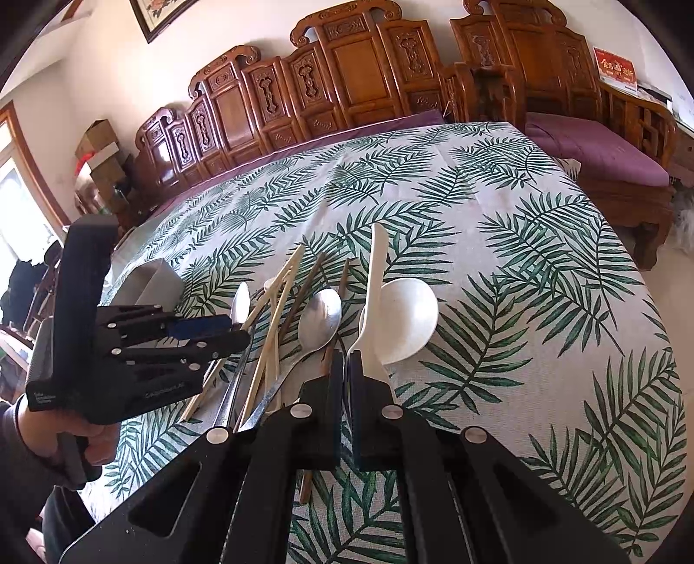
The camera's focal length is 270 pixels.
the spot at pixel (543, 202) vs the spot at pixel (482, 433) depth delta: 161 mm
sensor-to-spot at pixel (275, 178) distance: 502 mm
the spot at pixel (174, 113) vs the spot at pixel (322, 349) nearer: the spot at pixel (322, 349)
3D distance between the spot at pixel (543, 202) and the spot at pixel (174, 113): 1906 mm
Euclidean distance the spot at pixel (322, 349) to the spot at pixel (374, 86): 1175 mm
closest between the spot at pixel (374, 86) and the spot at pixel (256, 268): the spot at pixel (256, 268)
